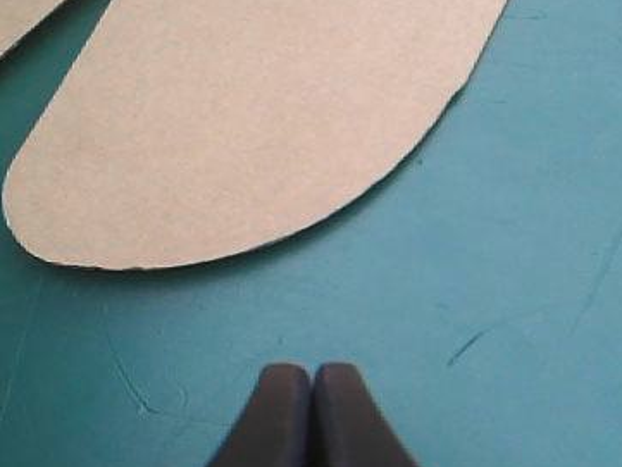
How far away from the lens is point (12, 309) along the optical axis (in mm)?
199

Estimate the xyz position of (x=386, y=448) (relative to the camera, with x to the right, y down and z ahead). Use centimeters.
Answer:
(0.8, 2.4, 9.5)

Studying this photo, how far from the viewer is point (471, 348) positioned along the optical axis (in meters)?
0.202

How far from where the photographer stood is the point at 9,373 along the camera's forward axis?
195mm

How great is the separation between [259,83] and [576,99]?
83 millimetres

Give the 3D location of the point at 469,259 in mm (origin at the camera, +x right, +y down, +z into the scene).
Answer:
(39, 6, 209)

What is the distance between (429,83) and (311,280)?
6.0 centimetres

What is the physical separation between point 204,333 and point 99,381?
0.085 feet

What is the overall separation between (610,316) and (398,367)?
0.053 metres

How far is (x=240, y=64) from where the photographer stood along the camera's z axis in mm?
220

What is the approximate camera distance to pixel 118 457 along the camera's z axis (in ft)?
0.621

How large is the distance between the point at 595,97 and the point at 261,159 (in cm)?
8.9

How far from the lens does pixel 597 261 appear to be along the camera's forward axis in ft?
0.688

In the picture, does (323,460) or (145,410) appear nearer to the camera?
(323,460)

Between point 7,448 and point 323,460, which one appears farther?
point 7,448

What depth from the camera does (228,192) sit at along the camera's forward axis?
208 mm

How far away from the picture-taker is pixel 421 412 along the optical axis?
0.197 meters

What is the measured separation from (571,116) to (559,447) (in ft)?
0.273

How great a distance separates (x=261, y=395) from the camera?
4.19 inches

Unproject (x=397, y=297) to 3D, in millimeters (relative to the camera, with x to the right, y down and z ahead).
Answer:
(21, 15, 205)
